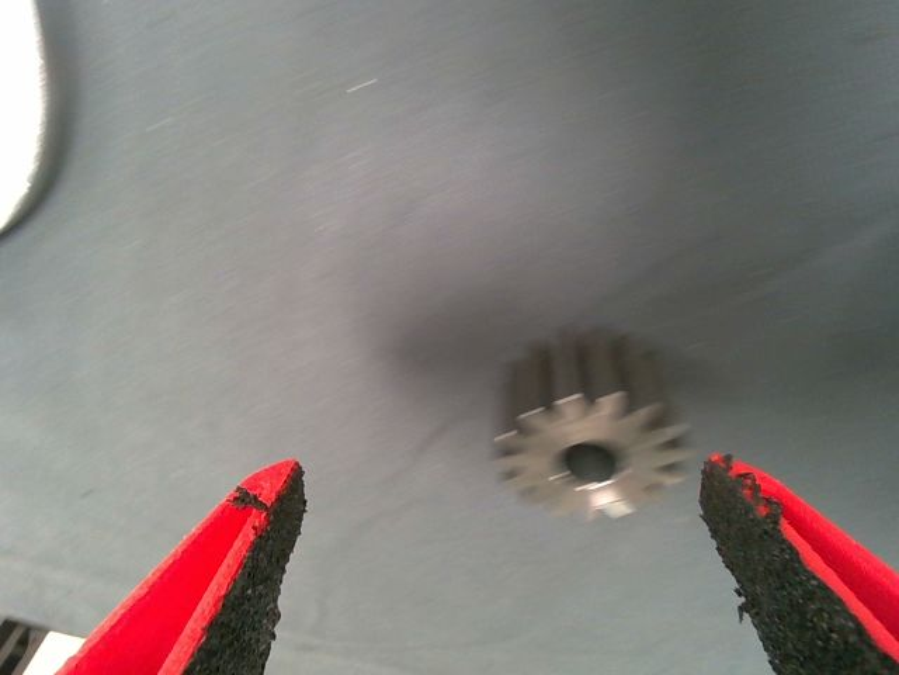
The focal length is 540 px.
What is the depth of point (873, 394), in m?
0.131
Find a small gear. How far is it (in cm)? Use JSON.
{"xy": [592, 446], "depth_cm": 12.5}
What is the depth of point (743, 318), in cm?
12.2
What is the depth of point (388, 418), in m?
0.147
